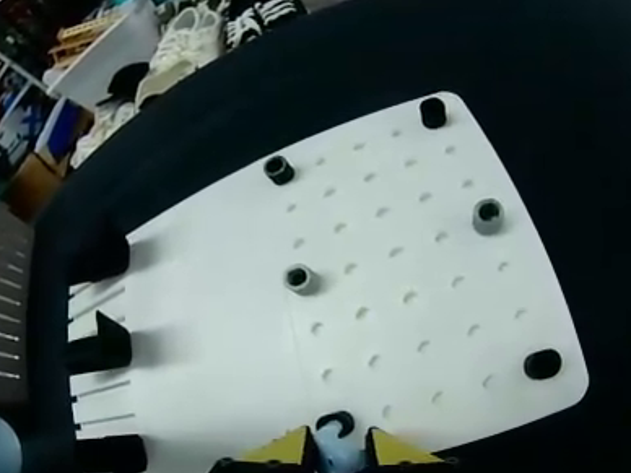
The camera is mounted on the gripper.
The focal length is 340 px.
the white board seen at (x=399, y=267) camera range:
13.4 cm.
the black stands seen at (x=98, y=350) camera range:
15.1 cm.
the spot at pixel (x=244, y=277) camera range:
16.0 cm.
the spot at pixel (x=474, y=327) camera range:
11.4 cm.
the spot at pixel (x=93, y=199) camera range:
27.5 cm.
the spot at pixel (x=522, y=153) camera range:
14.1 cm.
